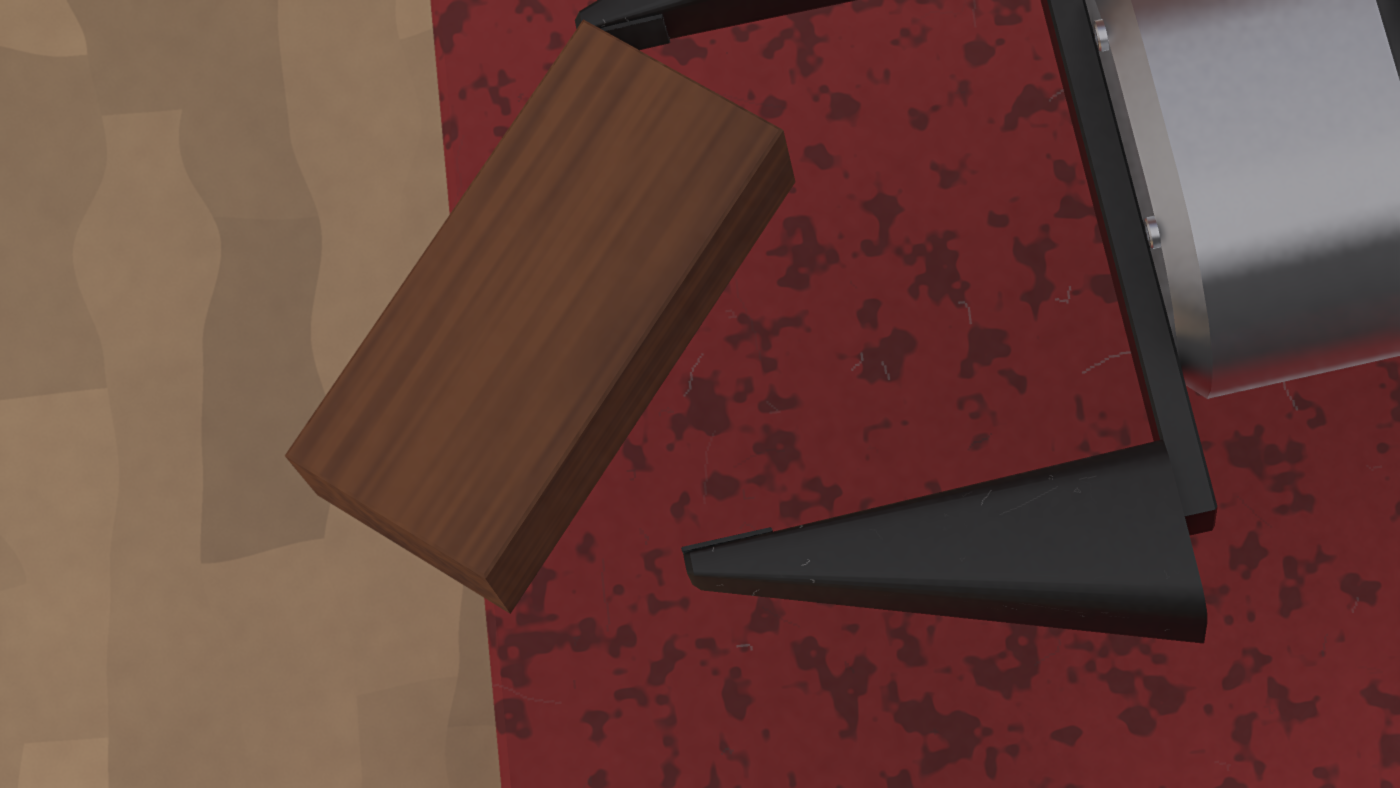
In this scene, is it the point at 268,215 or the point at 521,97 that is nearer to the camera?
the point at 521,97

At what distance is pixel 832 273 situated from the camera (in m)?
0.64

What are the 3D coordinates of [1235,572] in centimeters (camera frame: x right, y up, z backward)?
(10.5, -3.5, -62.4)

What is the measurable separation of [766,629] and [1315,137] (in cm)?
18.1

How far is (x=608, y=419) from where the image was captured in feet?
1.67

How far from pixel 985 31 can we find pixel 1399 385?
0.11 metres

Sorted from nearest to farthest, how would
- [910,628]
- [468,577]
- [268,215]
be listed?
[468,577] → [910,628] → [268,215]

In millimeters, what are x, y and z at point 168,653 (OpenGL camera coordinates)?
(-219, -107, -1315)

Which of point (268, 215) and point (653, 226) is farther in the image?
point (268, 215)

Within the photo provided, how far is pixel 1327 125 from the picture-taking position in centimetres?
48.4

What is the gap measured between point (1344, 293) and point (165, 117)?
938 mm

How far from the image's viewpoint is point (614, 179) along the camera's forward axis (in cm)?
51.3

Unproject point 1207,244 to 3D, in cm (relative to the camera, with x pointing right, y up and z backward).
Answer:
(7.7, 2.3, -48.4)

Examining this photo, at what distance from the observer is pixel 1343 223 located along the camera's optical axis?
483 millimetres

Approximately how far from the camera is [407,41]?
136.8 centimetres

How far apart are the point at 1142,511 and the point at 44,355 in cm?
92.1

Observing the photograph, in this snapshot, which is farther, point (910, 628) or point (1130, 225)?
point (910, 628)

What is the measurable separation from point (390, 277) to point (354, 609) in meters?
0.14

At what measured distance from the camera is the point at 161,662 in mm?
1314

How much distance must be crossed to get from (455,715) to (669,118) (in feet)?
2.69

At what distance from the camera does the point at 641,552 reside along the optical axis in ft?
2.05

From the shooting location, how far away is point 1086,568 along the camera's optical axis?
19.12 inches

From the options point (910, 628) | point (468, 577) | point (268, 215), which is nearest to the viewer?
point (468, 577)
